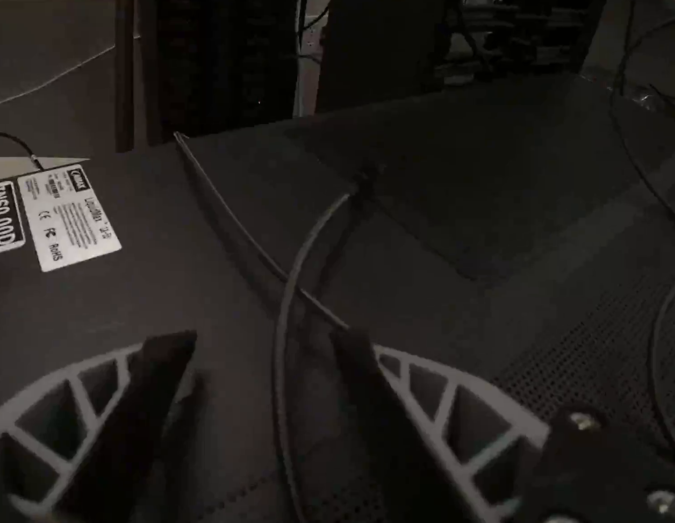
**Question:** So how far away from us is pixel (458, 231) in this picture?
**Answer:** 20.7 centimetres

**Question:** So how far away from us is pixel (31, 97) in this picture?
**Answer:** 78.9 centimetres

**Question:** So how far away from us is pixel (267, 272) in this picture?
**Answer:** 16.4 centimetres

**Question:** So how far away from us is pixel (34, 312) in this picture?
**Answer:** 12.8 centimetres

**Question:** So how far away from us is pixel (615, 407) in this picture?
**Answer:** 14.9 centimetres

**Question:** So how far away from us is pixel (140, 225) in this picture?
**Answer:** 16.9 centimetres

